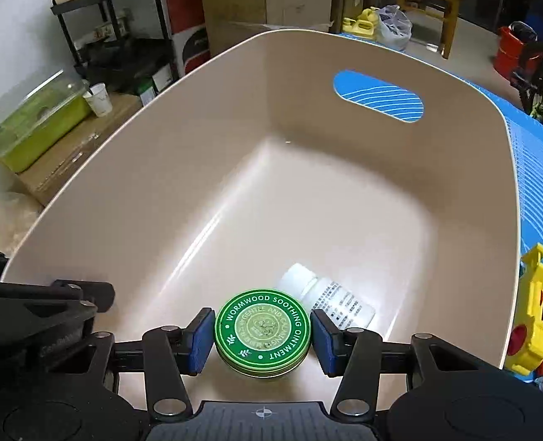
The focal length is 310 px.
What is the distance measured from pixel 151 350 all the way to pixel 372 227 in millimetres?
209

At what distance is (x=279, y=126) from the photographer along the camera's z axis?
0.292 m

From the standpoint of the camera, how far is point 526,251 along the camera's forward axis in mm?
235

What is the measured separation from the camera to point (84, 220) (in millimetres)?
143

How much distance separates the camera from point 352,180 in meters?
0.279

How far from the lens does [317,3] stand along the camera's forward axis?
838 millimetres

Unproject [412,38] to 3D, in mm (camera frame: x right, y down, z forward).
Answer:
(859, -1138, 1534)

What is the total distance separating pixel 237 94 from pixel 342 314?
0.177 meters

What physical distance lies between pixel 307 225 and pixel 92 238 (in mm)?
162

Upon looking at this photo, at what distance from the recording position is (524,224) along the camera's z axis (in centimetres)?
25.3

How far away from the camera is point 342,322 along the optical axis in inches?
6.60

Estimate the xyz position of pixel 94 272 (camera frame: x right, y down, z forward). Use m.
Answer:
(-0.104, 0.029, 0.160)

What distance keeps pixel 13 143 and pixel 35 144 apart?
67 mm

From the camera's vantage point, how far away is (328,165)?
0.290 m

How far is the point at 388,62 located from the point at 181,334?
0.234m

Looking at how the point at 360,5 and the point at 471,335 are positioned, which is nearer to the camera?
the point at 471,335

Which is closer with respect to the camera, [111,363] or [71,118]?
[111,363]

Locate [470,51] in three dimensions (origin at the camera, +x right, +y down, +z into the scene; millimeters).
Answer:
(1335, -1171, 1551)

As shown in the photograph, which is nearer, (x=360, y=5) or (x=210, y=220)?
(x=210, y=220)

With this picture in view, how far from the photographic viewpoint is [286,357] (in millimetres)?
118

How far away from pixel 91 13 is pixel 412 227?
1.151 m

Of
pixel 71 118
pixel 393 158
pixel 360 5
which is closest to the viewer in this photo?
pixel 393 158

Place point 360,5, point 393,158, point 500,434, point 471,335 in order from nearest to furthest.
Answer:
1. point 500,434
2. point 471,335
3. point 393,158
4. point 360,5
